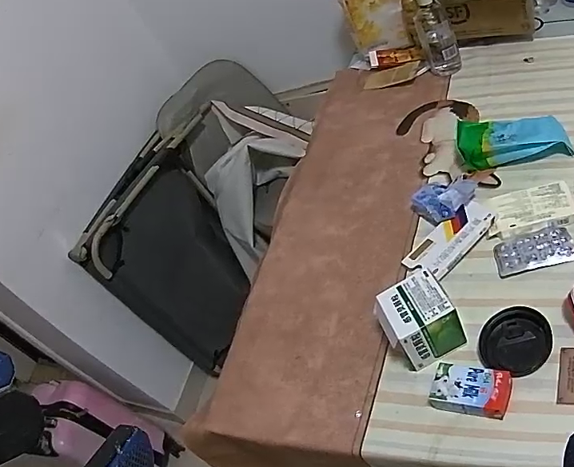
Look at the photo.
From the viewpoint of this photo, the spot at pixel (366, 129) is 968 millimetres away.
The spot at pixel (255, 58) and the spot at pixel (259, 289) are 990 millimetres apart.
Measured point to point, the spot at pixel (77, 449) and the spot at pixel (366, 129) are 1093 millimetres apart.
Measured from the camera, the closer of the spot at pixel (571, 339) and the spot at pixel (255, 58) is the spot at pixel (571, 339).
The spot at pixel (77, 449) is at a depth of 1167 millimetres.
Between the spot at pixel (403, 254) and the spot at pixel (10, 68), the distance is 1116 millimetres.
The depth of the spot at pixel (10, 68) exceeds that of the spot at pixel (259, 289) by 318 millimetres.
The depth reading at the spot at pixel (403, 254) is 709 millimetres.
